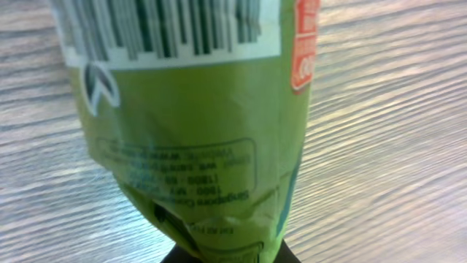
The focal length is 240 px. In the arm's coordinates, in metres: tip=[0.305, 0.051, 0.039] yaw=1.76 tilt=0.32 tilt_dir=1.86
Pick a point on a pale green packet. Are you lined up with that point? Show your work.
Pale green packet: pixel (221, 121)
Going straight down, the gripper lands at: (206, 162)
Error right in the image ≈ -0.007 m, ignoring height (the point only appears right of the landing spot because of the viewpoint)
Error up in the image ≈ 0.046 m
Image right, in the arm's axes = (cos(yaw), sin(yaw)) = (cos(1.76), sin(1.76)) = (-0.188, 0.982)
Image up, in the arm's axes = (-sin(yaw), cos(yaw)) = (-0.982, -0.188)
Move = error right × image right + error up × image up = -0.007 × (-0.188, 0.982) + 0.046 × (-0.982, -0.188) = (-0.044, -0.016) m
New position = tip + move = (0.305, 0.051) + (-0.044, -0.016) = (0.261, 0.035) m
Length of the move = √((-0.044)² + (-0.016)²) = 0.047 m
Lined up (within 0.02 m)? 0.047 ≥ 0.02, so no
